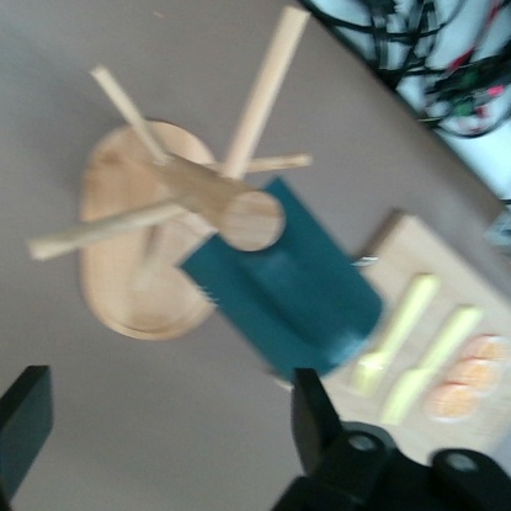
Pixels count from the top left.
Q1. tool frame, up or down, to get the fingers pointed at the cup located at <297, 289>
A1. up

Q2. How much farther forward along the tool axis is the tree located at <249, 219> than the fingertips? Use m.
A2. 0.027 m

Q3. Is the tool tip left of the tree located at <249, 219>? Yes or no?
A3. yes

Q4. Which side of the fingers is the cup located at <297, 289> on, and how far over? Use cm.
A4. right by 5.3 cm

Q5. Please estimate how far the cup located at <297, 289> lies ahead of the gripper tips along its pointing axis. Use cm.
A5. 4.8 cm

